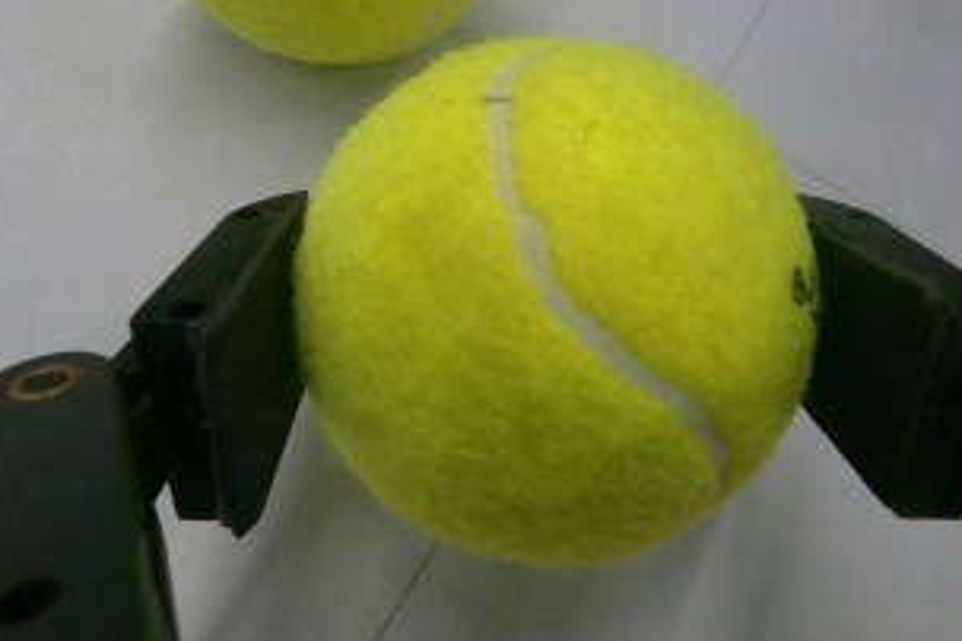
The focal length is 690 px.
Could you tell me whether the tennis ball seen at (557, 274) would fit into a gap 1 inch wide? nope
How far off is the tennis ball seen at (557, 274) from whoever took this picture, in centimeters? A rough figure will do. 7
